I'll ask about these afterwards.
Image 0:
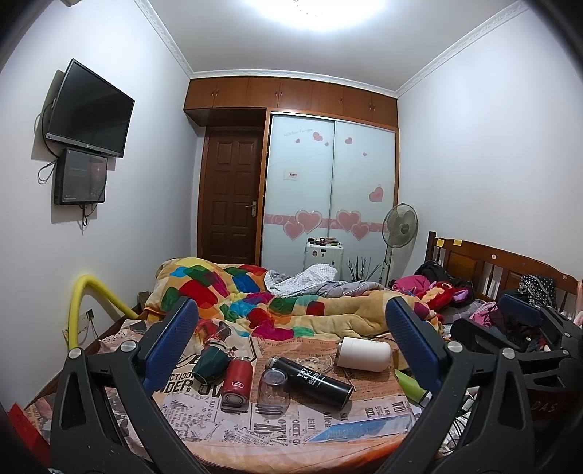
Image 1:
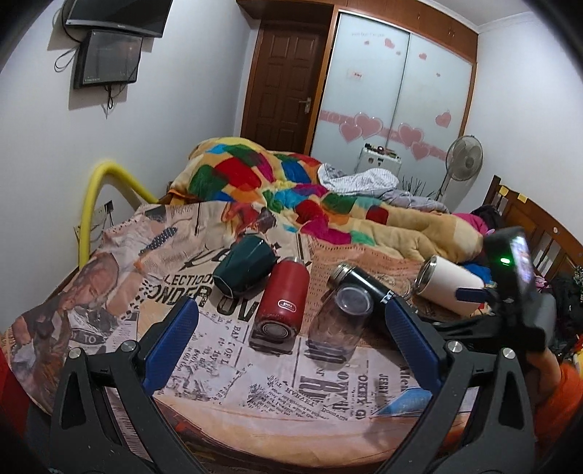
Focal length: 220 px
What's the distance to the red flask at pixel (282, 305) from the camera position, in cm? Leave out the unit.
25.9
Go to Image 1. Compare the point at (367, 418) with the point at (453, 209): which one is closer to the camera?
point at (367, 418)
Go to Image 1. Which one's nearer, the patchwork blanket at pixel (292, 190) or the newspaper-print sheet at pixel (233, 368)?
newspaper-print sheet
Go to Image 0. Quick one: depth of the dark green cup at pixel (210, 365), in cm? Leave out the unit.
42.2
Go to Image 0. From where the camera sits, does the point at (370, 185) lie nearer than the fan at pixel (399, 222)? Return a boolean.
False
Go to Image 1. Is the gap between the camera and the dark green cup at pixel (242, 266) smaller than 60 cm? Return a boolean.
True
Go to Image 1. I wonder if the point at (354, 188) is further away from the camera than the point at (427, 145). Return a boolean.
False
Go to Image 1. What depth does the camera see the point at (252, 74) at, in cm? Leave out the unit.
217.9
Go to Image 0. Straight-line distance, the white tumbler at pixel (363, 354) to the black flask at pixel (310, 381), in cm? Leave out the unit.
15.7
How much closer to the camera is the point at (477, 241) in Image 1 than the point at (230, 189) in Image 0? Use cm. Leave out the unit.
221.1
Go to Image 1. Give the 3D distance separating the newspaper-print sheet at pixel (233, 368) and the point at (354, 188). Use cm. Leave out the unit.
87.4
